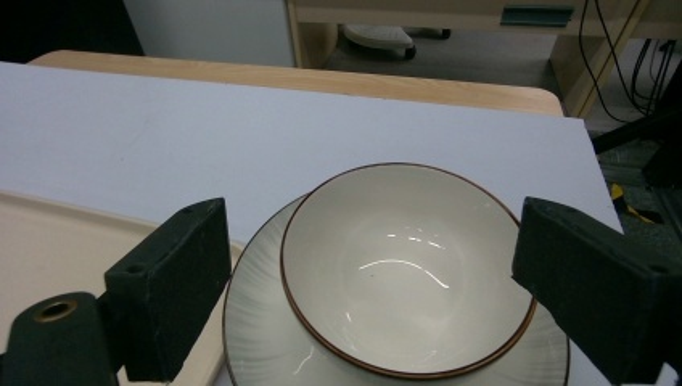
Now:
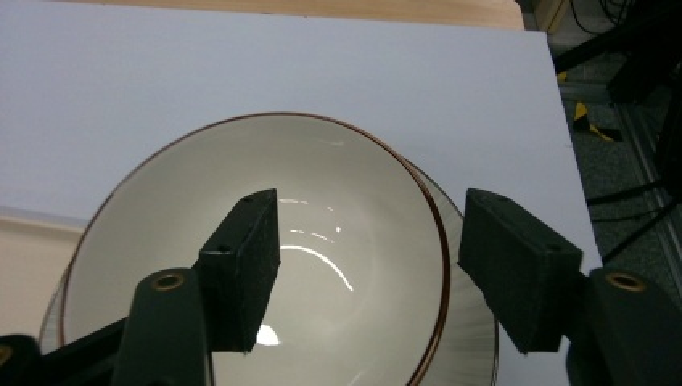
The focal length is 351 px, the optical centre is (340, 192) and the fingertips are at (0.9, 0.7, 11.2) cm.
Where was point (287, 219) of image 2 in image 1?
[400, 241]
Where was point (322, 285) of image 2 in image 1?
[424, 291]
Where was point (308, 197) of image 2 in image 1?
[421, 227]
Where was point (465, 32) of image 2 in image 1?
[515, 117]
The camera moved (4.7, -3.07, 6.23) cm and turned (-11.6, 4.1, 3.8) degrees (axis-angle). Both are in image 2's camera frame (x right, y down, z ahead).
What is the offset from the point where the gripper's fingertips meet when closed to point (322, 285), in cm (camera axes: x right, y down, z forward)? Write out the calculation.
Same point in image 1: (424, 291)
Lens distortion: small
With the camera's turn undone = (424, 291) rotated by (11.6, -4.1, -3.8) degrees = (399, 212)
Shift in x = 399 − 322 = 77 px
Pixels from centre = 399 − 340 = 59 px
Depth = (focal length × move right − pixels from centre × move ahead) / shift = (351 × 4.7 − 59 × 6.23) / 77 = (1649.7 − 367.57) / 77 = 1282.13 / 77 = 16.7 cm
Right of the camera = (x − centre x) × depth / focal length = (322 − 340) × 16.7 / 351 = -0.9 cm
Down from the camera = (y − centre y) × depth / focal length = (285 − 192) × 16.7 / 351 = 4.4 cm
Offset = (right, down, depth) − fingertips = (-0.9, 4.4, 16.7) − (0.9, 0.7, 11.2) = (-1.8, 3.7, 5.5) cm
Between the fingers? no
